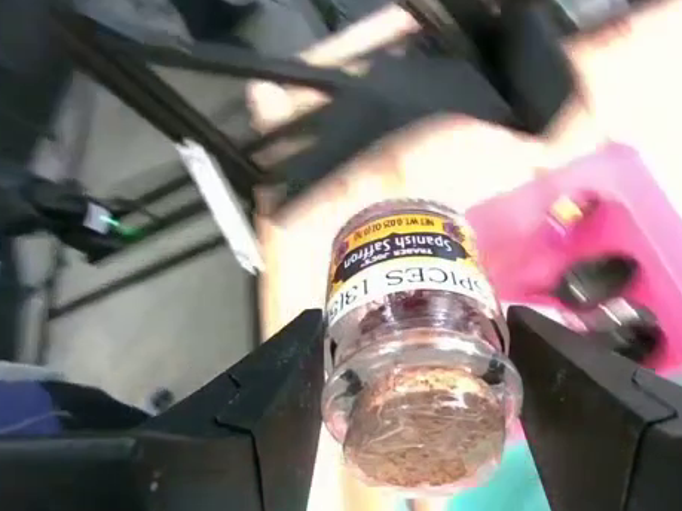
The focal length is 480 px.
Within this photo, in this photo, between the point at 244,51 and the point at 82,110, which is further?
the point at 82,110

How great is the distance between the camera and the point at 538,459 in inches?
3.41

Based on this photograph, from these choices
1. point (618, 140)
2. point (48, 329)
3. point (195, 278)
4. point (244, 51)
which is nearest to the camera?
point (618, 140)

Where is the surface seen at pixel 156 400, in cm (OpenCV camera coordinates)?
(-62.7, 49.7, 171.4)

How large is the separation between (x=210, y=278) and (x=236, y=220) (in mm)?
1340

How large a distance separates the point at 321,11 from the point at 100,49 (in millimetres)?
1295

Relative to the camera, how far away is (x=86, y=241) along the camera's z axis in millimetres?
669

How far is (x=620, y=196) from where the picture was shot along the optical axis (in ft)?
1.270

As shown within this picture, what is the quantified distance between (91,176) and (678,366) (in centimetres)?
293.2

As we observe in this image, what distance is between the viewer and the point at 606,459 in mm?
65

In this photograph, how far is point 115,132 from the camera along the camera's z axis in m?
2.793

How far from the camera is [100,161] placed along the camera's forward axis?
273.6cm

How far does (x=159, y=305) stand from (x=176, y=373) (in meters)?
0.312

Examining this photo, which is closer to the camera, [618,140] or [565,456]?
[565,456]

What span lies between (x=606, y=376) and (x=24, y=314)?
2.763 m

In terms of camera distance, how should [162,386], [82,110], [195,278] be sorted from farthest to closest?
[82,110] → [195,278] → [162,386]

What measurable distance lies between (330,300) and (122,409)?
876mm

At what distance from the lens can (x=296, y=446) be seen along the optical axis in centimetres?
7.9

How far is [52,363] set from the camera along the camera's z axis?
210.2 centimetres

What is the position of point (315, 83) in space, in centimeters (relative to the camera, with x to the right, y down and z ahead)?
(-2.5, -17.5, 49.7)

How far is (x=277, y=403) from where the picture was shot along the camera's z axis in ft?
0.226

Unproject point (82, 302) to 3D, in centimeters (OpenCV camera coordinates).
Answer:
(-111.4, 20.3, 218.8)

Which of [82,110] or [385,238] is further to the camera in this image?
[82,110]
